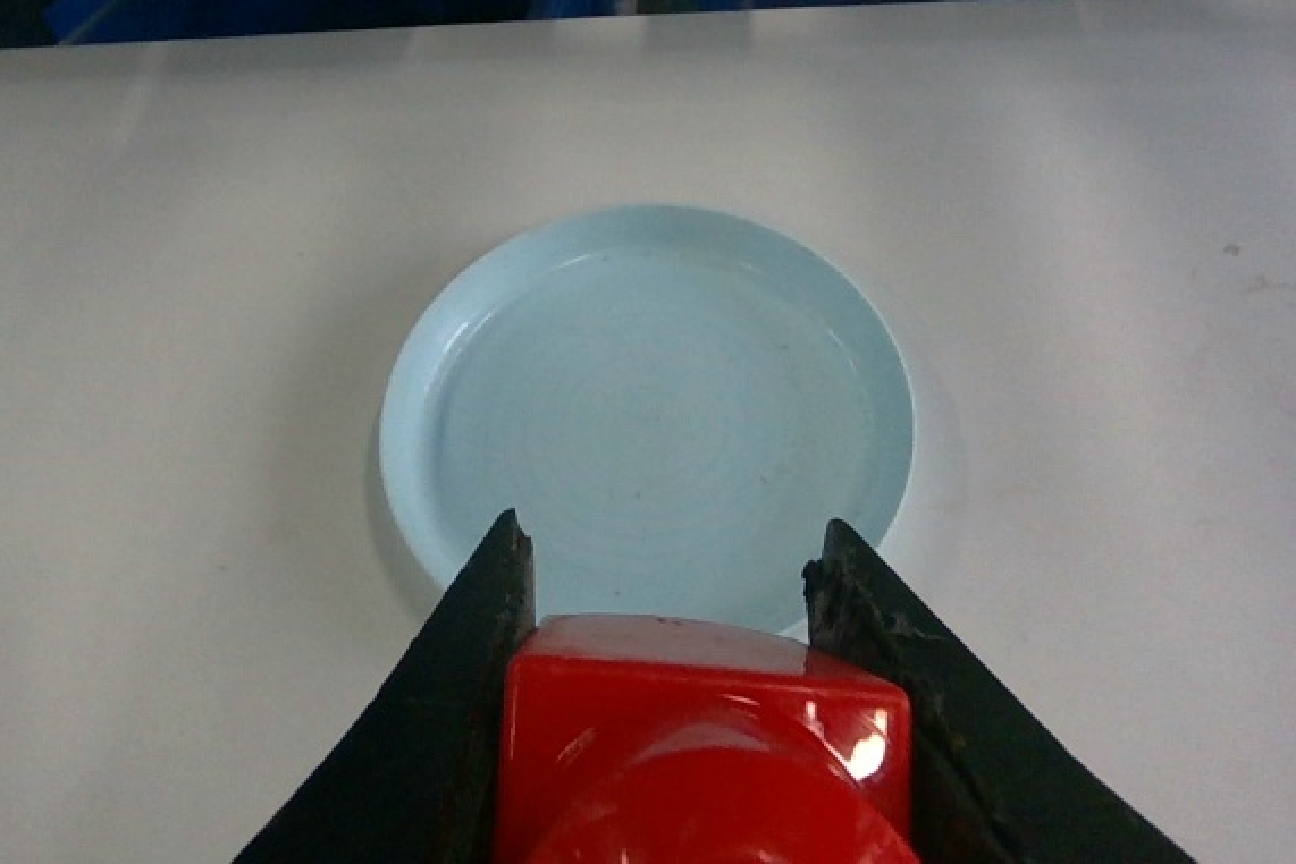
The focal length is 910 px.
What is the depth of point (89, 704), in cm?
28.6
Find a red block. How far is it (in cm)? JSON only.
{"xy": [704, 740], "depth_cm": 6.5}
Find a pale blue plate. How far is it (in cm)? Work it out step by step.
Pixel: (650, 400)
Edges: (389, 388), (914, 436)
Span in the image = sqrt((914 - 389)**2 + (436 - 388)**2) = 527 px
Actual span ~ 18.0 cm
Distance from the camera = focal length * actual span / span in the image = 910 * 18.0 / 527 = 31.1 cm
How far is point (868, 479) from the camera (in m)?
0.298
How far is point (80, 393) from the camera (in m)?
0.362
